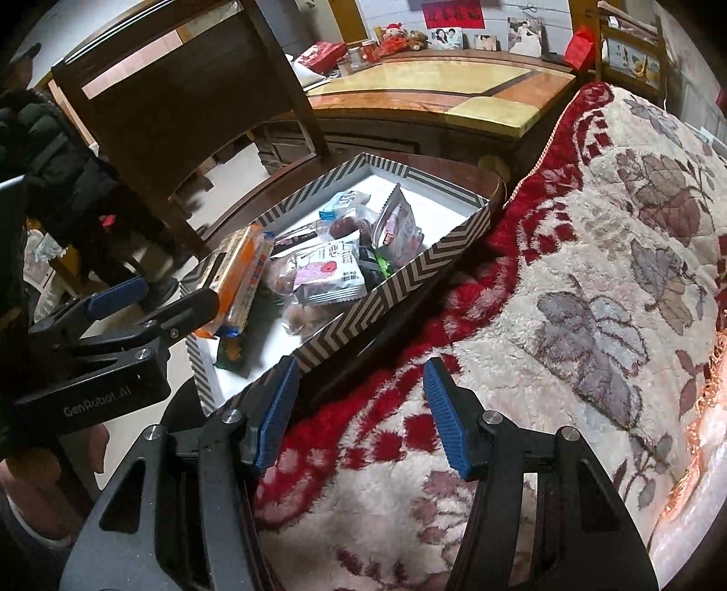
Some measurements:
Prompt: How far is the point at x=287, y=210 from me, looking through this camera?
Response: 37.1 centimeters, roughly.

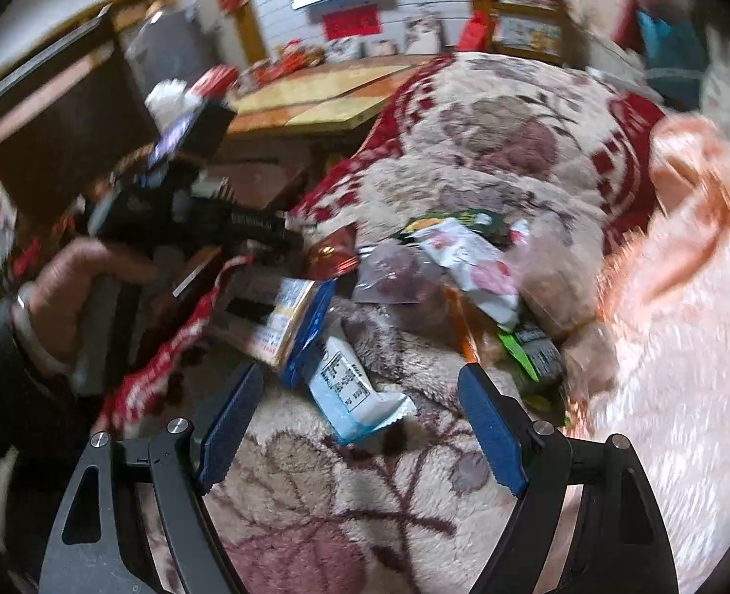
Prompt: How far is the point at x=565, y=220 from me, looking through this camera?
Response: 26.2 centimeters, roughly.

